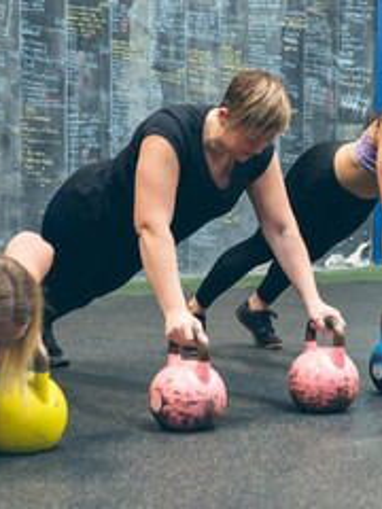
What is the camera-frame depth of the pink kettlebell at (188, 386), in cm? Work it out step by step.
Edge pixels: (199, 340), (199, 431)
Actual size across the view ≈ 18.9 cm
Size in pixels = 431 − 340 = 91 px
Focal length ≈ 1170 px
Depth = focal length × actual size / size in pixels = 1170 × 18.9 / 91 = 243.0 cm
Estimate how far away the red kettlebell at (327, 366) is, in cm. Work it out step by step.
Edge pixels: (325, 320), (325, 413)
Actual size across the view ≈ 21.2 cm
Size in pixels = 413 − 320 = 93 px
Depth = focal length × actual size / size in pixels = 1170 × 21.2 / 93 = 266.7 cm
